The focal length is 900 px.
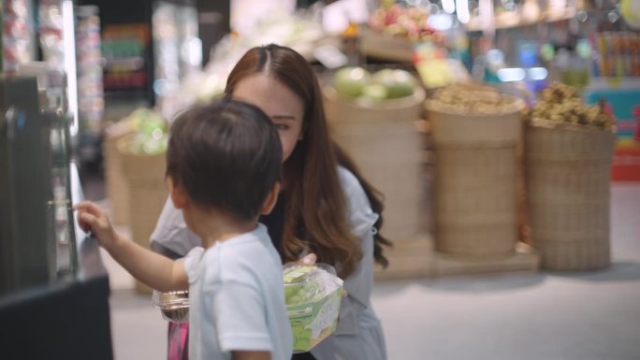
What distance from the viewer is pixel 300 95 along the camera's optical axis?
6.75 feet

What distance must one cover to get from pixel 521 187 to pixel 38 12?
19.5ft

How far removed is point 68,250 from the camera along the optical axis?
1.35 meters

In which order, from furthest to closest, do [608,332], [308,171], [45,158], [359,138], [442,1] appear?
[442,1], [359,138], [608,332], [308,171], [45,158]

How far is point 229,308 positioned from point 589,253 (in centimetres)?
443

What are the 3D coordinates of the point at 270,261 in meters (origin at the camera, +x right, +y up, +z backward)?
(-0.08, -0.13, -1.42)

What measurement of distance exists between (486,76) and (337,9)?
2573mm

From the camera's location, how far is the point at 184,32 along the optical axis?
44.3 feet

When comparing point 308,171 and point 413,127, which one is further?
point 413,127

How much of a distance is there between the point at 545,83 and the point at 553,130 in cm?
515

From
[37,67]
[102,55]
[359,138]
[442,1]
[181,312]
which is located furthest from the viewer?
[442,1]

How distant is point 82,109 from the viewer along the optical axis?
11.1 metres

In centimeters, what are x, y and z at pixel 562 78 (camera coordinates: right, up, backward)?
(200, 84, -746)

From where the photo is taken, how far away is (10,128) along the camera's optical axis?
1.05m

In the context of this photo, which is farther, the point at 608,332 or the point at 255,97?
the point at 608,332

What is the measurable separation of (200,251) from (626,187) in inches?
318

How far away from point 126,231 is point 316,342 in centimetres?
581

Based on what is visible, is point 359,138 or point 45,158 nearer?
point 45,158

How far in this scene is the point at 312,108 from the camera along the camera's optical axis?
6.90ft

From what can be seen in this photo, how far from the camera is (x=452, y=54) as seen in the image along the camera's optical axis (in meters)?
13.0

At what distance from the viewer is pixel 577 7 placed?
10.6 meters

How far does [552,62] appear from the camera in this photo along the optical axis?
10.3 metres

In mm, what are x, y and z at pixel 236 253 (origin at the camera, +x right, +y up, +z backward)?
(-126, -112, -1365)
